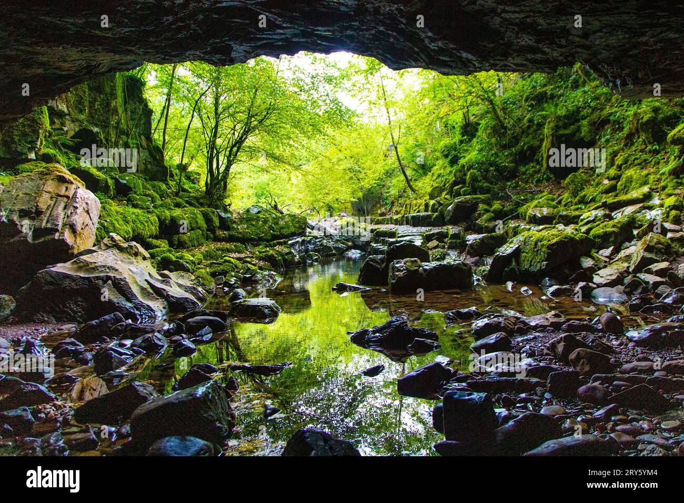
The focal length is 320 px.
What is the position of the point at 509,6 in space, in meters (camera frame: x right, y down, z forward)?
(1.93, -2.83, 3.76)

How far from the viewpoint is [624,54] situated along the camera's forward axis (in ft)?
14.2

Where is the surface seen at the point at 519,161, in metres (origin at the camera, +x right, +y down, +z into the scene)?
(9.33, -4.74, 17.06)

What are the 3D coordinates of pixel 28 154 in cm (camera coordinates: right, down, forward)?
(-737, -227, 764)

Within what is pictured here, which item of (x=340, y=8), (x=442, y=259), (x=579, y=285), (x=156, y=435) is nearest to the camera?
(x=156, y=435)

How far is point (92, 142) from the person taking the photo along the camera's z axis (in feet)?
36.6

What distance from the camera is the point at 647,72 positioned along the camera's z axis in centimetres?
450

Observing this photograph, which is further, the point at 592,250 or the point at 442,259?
the point at 442,259

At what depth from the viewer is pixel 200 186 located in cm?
1984

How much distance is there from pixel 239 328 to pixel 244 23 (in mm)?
4768

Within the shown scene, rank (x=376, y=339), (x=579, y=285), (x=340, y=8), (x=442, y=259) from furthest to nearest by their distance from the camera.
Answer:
1. (x=442, y=259)
2. (x=579, y=285)
3. (x=376, y=339)
4. (x=340, y=8)

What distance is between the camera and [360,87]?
2231cm

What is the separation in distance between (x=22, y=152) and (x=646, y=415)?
455 inches

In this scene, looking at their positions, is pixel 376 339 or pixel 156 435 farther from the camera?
pixel 376 339

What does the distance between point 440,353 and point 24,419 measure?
4.34 m

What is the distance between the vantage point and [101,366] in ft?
13.0

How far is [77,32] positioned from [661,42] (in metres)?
7.26

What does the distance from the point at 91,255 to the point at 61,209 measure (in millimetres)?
1112

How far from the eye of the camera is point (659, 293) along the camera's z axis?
19.6 feet

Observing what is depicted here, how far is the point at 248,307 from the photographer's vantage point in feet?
22.4

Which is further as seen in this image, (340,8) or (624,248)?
(624,248)

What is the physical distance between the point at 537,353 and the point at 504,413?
164 cm

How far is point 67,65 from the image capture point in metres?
4.87
